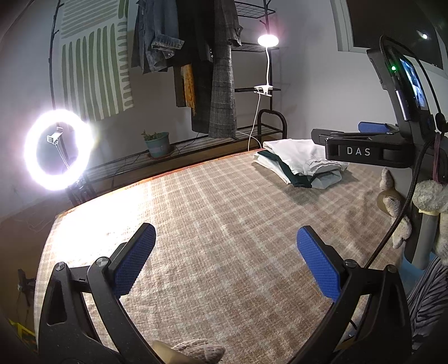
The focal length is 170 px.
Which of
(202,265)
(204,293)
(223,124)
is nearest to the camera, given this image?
(204,293)

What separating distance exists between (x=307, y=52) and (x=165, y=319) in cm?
167.9

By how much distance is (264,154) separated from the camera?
56.2 cm

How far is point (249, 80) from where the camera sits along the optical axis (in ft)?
4.576

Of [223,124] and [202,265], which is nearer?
[202,265]

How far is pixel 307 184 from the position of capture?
436 millimetres

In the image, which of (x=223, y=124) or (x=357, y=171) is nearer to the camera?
(x=357, y=171)

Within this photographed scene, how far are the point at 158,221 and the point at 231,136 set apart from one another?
607 millimetres

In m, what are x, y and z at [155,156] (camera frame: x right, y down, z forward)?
(-0.408, -0.124, 0.951)

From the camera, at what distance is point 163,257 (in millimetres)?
305

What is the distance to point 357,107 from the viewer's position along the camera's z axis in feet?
2.701

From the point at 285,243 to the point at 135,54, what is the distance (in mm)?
1171

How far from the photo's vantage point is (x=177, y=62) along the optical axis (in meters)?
0.638

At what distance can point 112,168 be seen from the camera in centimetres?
101.5

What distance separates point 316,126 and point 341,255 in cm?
125.4

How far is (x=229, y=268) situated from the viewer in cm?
28.5

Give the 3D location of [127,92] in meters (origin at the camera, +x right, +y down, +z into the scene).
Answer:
(-0.504, -0.447, 0.710)
